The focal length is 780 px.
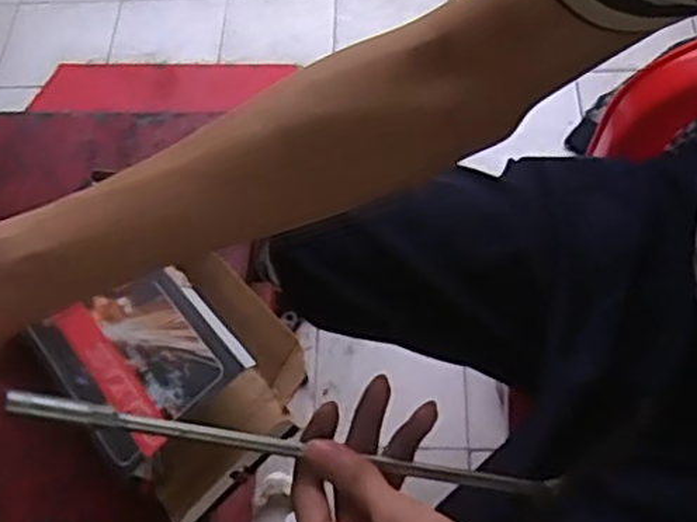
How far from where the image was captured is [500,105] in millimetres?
351

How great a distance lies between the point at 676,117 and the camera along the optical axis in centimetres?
61.3

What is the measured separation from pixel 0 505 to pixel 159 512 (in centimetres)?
11.8

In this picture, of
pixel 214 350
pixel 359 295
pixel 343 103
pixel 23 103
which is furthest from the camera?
pixel 23 103

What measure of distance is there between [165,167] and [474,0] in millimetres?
167

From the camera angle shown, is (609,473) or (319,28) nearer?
(609,473)

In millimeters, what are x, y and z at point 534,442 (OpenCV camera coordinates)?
(127, 123, 549)

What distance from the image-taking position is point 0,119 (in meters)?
0.720

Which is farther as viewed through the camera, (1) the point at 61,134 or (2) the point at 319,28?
(2) the point at 319,28

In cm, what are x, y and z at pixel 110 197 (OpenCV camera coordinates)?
(-11.9, -3.2, 38.6)

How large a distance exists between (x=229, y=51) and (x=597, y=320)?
0.979 meters

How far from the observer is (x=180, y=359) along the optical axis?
0.528 metres

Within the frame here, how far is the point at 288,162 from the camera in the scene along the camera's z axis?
0.367 meters

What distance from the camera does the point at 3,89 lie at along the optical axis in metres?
1.361

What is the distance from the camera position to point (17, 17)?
1.442 meters

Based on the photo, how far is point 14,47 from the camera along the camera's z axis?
1398 mm

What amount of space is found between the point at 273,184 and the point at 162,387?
0.681 feet

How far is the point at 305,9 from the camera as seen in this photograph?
1.387 m

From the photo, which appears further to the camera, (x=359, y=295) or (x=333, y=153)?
(x=359, y=295)

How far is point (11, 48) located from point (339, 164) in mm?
1246

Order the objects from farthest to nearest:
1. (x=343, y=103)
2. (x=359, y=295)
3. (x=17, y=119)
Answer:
(x=17, y=119) → (x=359, y=295) → (x=343, y=103)

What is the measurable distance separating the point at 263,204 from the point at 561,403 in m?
0.284

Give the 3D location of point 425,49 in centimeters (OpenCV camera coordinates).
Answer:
(3.4, -9.5, 34.4)
